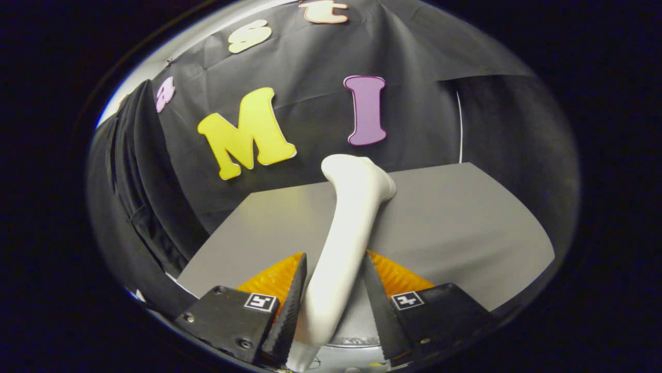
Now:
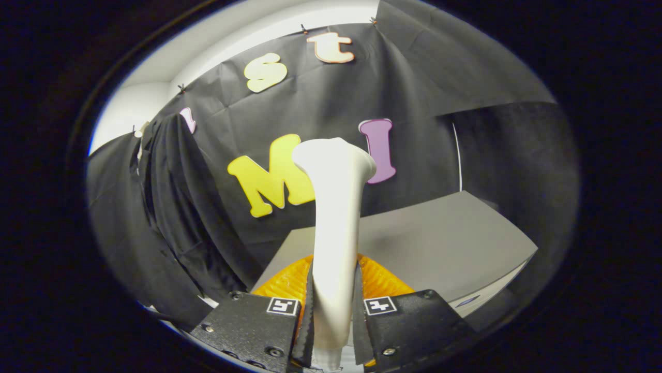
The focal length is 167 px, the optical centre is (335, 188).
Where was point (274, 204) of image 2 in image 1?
[243, 165]
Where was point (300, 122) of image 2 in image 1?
[277, 76]
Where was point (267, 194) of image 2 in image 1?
[235, 153]
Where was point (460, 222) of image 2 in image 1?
[465, 199]
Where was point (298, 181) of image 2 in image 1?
[268, 138]
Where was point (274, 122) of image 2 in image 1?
[249, 78]
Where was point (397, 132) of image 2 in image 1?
[390, 93]
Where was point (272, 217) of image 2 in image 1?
[241, 180]
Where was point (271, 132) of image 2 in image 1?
[244, 87]
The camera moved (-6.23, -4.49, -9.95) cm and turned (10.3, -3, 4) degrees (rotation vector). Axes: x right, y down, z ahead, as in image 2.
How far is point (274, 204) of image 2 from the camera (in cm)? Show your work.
Same point in image 1: (243, 165)
Lens distortion: too large to triangulate
Estimated depth ≈ 67.6 cm
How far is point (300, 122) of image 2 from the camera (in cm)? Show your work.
Same point in image 1: (277, 76)
Lens distortion: too large to triangulate
Estimated depth ≈ 58.0 cm
